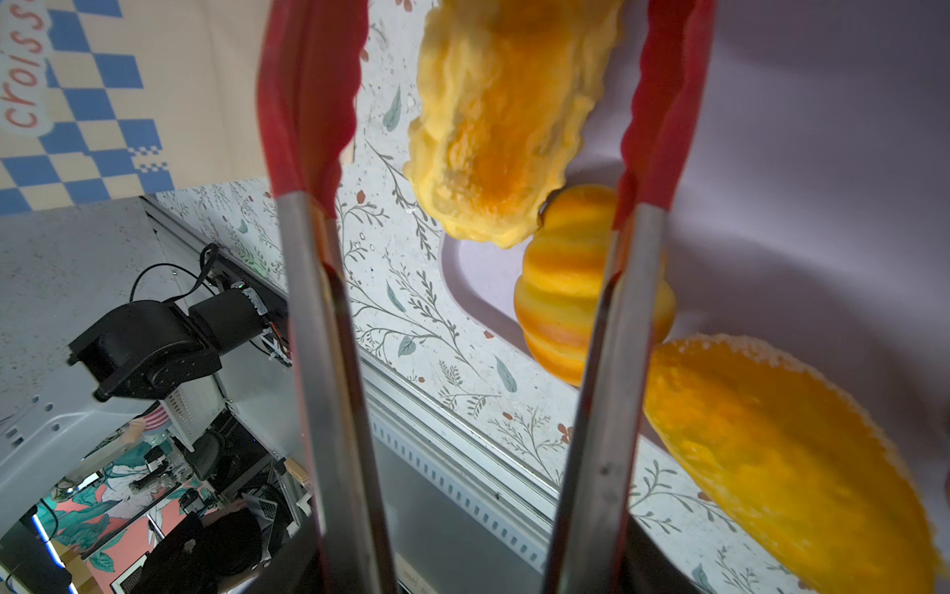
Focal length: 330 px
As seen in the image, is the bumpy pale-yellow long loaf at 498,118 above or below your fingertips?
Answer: above
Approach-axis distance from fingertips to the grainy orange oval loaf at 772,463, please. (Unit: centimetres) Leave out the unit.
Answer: 0.7
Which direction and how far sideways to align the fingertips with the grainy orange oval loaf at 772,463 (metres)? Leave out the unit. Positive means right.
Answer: 0.096
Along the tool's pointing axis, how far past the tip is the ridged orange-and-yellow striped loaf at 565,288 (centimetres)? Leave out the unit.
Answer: 5.7
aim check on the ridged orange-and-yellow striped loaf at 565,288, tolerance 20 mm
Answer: nope
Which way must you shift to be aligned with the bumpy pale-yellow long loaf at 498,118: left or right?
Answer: right
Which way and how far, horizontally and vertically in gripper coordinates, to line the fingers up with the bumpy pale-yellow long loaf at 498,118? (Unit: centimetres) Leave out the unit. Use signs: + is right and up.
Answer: [1.1, 8.5]
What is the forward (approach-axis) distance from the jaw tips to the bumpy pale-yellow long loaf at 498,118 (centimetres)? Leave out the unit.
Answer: 6.9
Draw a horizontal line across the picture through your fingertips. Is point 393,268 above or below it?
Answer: above
